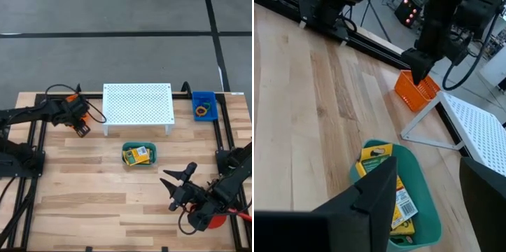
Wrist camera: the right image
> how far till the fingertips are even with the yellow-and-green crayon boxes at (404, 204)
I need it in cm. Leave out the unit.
17.3
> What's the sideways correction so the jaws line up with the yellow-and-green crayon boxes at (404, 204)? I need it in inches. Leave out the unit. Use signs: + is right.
-0.6
